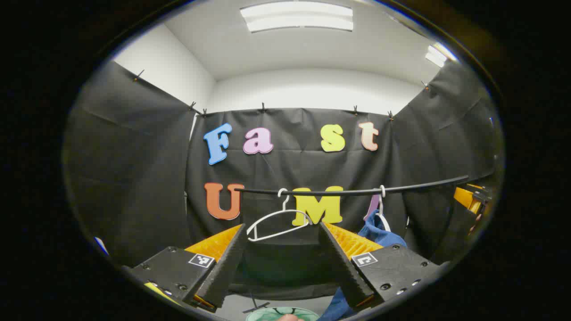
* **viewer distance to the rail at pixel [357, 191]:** 33.4 centimetres
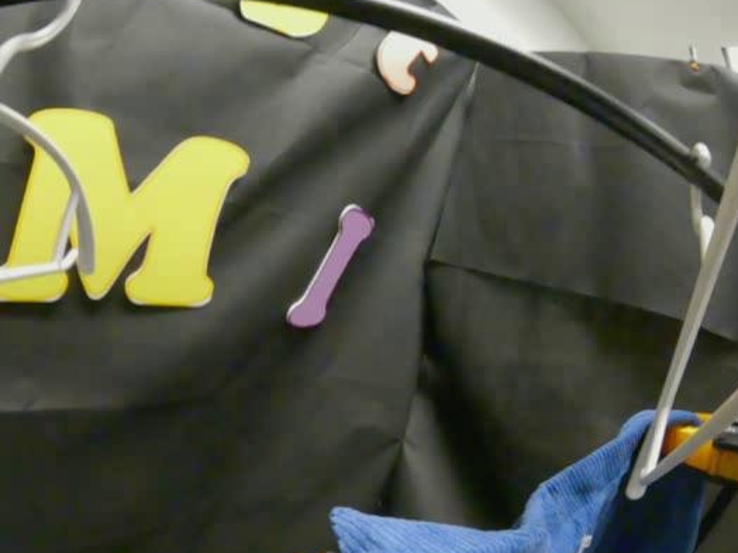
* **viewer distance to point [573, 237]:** 81.4 centimetres
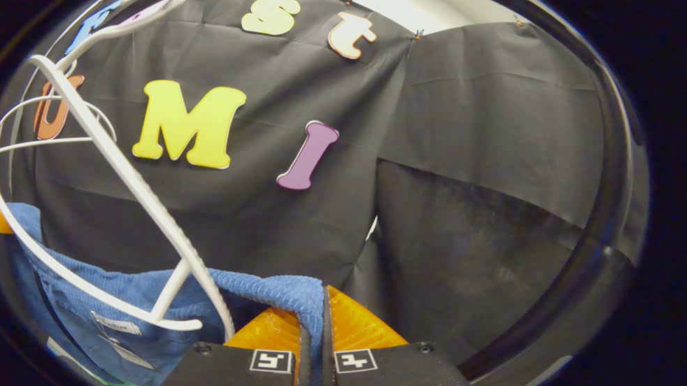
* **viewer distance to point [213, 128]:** 59.4 centimetres
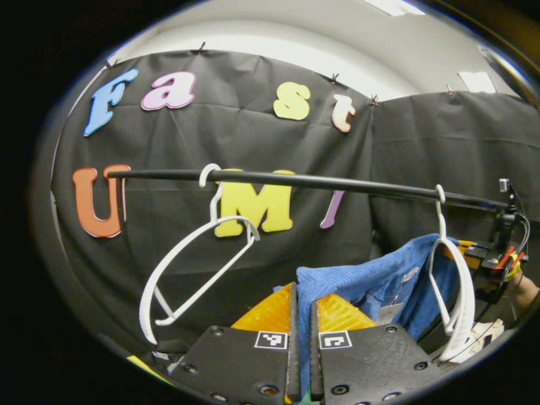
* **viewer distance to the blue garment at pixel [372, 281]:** 13.7 centimetres
